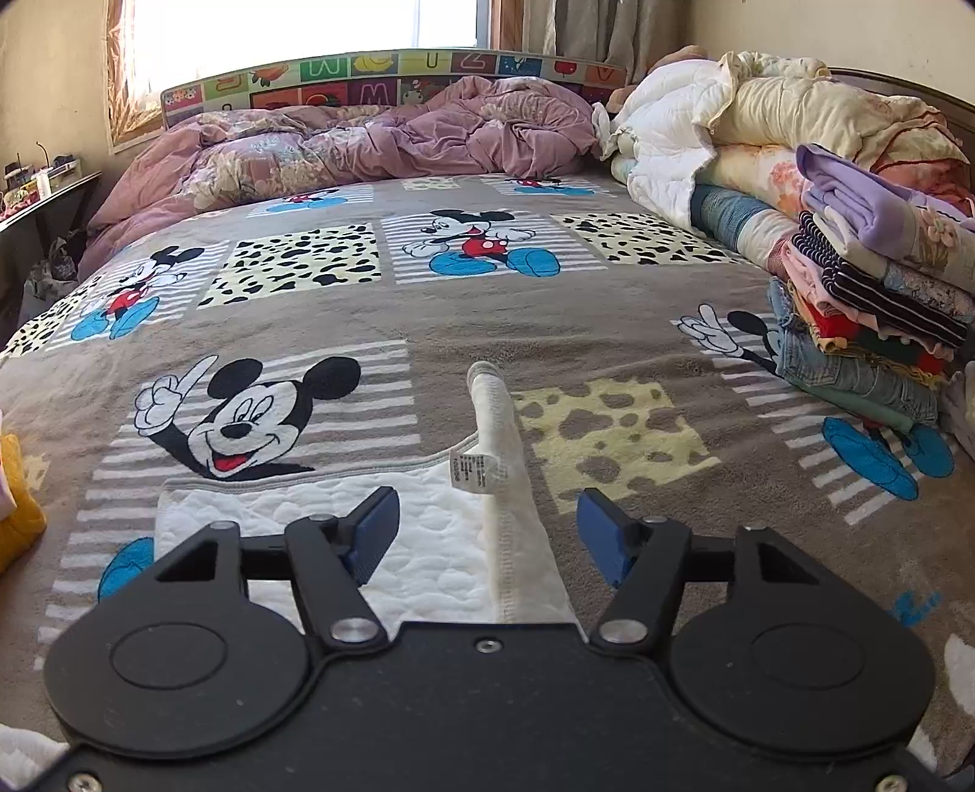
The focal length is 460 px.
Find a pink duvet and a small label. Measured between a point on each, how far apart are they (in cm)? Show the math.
Pink duvet: pixel (516, 125), depth ≈ 116.9 cm
Small label: pixel (472, 471), depth ≈ 21.1 cm
Offset across the image ≈ 82.3 cm
Depth offset = 116.9 − 21.1 = 95.8 cm
Total distance = √(offset across the image² + depth offset²) = √(82.3² + 95.8²) = 126.3 cm
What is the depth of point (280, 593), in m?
0.20
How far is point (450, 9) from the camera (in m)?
1.19
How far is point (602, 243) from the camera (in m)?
0.70
